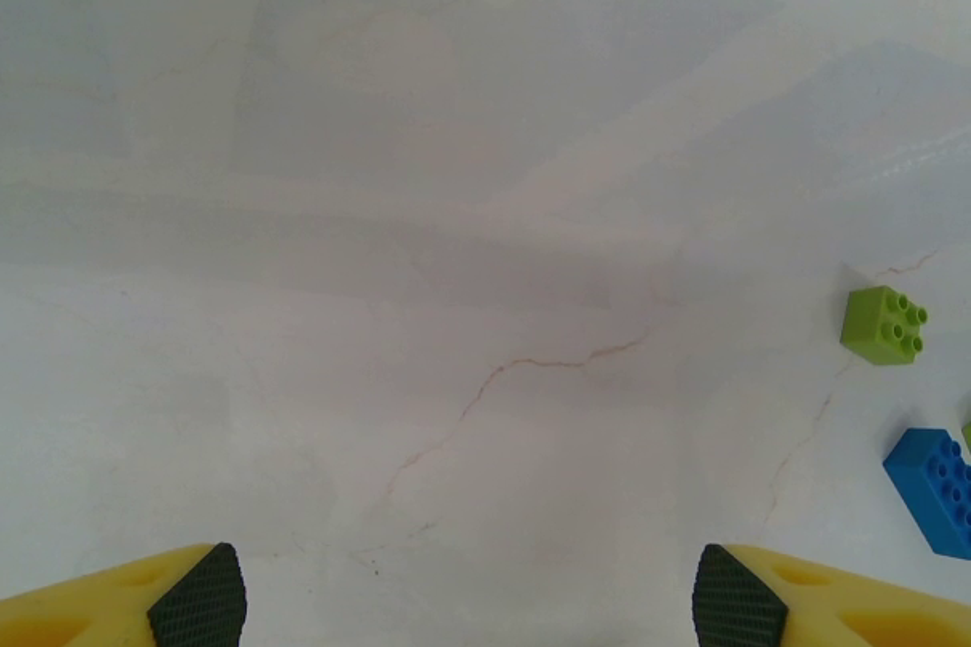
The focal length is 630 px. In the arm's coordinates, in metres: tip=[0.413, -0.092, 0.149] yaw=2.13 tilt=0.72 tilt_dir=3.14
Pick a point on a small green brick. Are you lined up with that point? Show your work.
Small green brick: at (883, 322)
Where the gripper would land, going straight down: (304, 499)
Error right in the picture: about 0.284 m
Error up in the picture: about 0.073 m
Picture right, in the arm's axes = (cos(yaw), sin(yaw)) = (cos(2.13), sin(2.13)) = (-0.531, 0.848)
Picture up, in the arm's axes = (-sin(yaw), cos(yaw)) = (-0.848, -0.531)
Move = error right * picture right + error up * picture up = 0.284 * (-0.531, 0.848) + 0.073 * (-0.848, -0.531) = (-0.213, 0.202) m
Goal = tip + move = (0.413, -0.092) + (-0.213, 0.202) = (0.200, 0.110) m
Length of the move = sqrt((-0.213)^2 + 0.202^2) = 0.294 m
Lined up (within 0.02 m)? 0.294 >= 0.02, so no
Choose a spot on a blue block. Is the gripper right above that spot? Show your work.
Blue block: at (926, 470)
Where the gripper would land, going straight down: (304, 499)
Error right in the picture: about 0.309 m
Error up in the picture: about -0.002 m
Picture right, in the arm's axes = (cos(yaw), sin(yaw)) = (cos(2.13), sin(2.13)) = (-0.531, 0.848)
Picture up, in the arm's axes = (-sin(yaw), cos(yaw)) = (-0.848, -0.531)
Move = error right * picture right + error up * picture up = 0.309 * (-0.531, 0.848) + (-0.002) * (-0.848, -0.531) = (-0.162, 0.263) m
Goal = tip + move = (0.413, -0.092) + (-0.162, 0.263) = (0.251, 0.171) m
Length of the move = sqrt((-0.162)^2 + 0.263^2) = 0.309 m
Lined up (within 0.02 m)? 0.309 >= 0.02, so no
